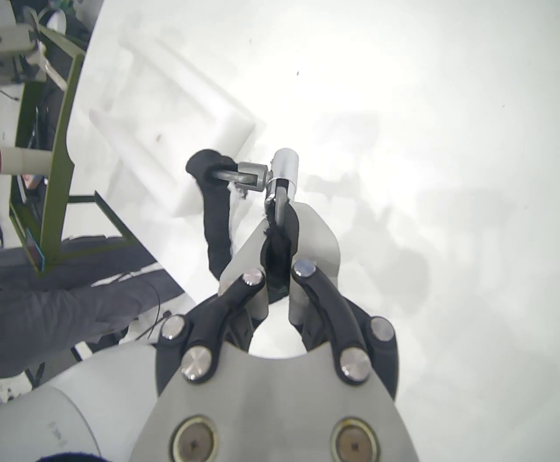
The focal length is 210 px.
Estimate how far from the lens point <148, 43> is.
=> 25.9 cm, roughly.
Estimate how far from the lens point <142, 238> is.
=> 38.2 cm, roughly.
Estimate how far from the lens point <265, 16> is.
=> 23.7 cm, roughly.
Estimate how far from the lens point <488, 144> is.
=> 17.4 cm, roughly.
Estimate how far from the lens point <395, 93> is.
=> 19.8 cm, roughly.
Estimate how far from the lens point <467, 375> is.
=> 20.3 cm, roughly.
